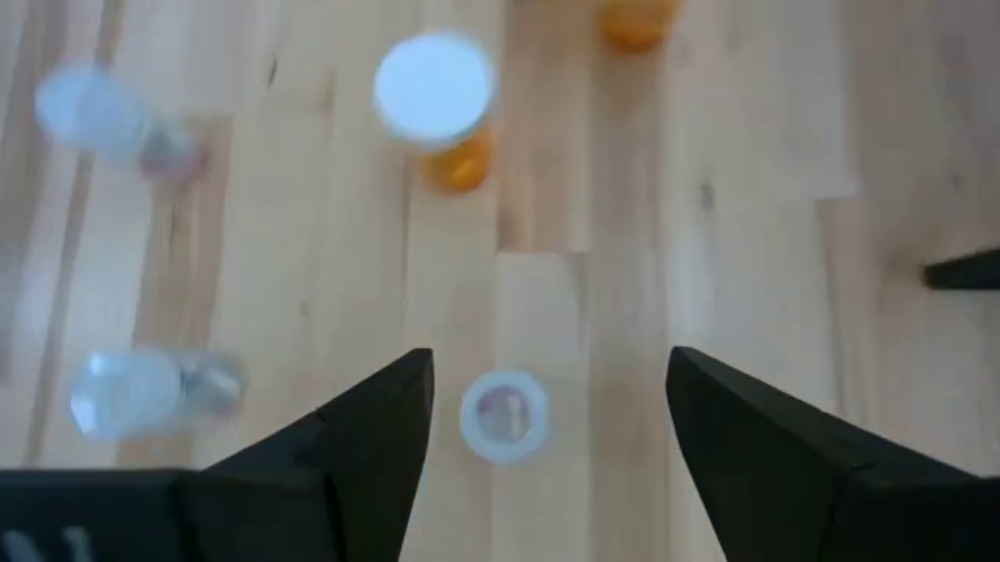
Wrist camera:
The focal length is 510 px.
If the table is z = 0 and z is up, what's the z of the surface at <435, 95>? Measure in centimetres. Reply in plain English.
Relative to the table, the height of the surface at <435, 95> is 6.7cm.

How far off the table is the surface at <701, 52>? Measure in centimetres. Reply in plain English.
Measured up from the table, the surface at <701, 52> is at 0.0cm.

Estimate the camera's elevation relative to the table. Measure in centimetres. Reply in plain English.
The camera is 24.1cm above the table.

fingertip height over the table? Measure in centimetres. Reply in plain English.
The tool tip's height over the table is 13.0cm.

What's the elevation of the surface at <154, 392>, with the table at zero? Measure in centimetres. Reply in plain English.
Measured up from the table, the surface at <154, 392> is at 4.8cm.

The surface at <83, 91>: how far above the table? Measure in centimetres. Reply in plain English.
The surface at <83, 91> is 6.3cm above the table.

